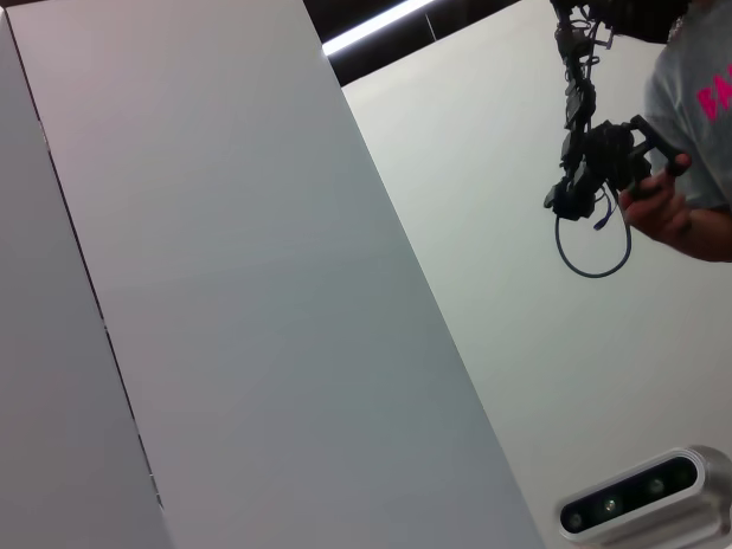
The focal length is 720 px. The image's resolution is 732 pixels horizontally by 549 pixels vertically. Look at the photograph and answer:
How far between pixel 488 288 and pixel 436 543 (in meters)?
1.267

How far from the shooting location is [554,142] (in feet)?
7.170

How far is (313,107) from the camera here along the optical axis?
1.103 meters

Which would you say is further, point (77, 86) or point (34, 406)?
point (77, 86)

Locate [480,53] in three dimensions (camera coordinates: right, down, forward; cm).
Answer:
(36.8, -71.2, 234.5)

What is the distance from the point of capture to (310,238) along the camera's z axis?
103.6 cm

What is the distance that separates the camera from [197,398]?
3.103 feet

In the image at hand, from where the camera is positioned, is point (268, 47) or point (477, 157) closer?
point (268, 47)

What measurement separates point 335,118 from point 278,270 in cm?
26.0

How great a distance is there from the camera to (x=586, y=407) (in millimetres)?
1955

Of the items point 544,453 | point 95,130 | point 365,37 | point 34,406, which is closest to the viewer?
point 34,406

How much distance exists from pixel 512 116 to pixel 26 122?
1.570m

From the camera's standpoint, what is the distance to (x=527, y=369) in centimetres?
202.8

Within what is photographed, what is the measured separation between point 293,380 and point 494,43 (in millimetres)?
1712

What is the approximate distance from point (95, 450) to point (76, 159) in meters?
0.418

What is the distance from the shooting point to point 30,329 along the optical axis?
0.835 metres

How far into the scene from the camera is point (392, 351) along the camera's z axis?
1.001m

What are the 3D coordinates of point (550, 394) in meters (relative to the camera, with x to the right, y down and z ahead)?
(0.506, 0.331, 1.992)

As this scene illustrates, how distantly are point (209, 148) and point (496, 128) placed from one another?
1380mm

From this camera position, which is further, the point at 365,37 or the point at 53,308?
the point at 365,37

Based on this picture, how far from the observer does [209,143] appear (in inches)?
41.75

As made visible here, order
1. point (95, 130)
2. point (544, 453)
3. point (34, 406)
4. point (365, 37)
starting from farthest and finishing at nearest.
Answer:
point (365, 37)
point (544, 453)
point (95, 130)
point (34, 406)

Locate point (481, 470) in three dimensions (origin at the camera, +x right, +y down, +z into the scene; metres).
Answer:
(0.154, 0.263, 0.969)
